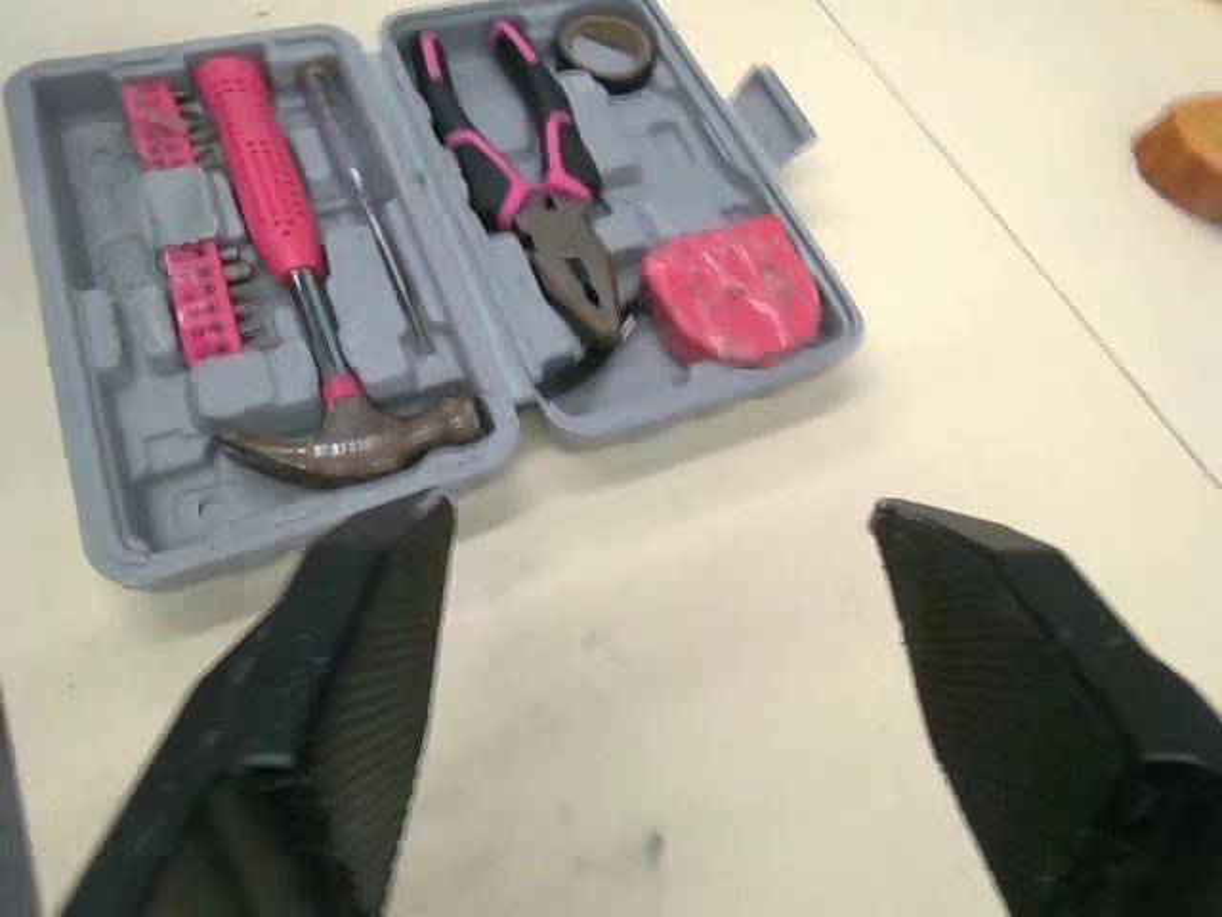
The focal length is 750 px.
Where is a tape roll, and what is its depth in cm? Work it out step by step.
Location: (604, 42)
Endpoints: (556, 32), (654, 64)
Span in the image = √((654 − 556)² + (64 − 32)²) = 103 px
Physical span ≈ 4.3 cm
Depth = focal length × physical span / span in the image = 750 × 4.3 / 103 = 31.3 cm
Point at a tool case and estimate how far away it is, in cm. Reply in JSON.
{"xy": [690, 161], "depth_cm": 29.6}
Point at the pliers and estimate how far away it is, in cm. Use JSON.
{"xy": [548, 211], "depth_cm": 26.9}
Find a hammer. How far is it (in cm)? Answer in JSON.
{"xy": [363, 444], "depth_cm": 22.1}
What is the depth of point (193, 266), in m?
0.24
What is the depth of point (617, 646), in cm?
22.0
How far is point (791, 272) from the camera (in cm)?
26.6
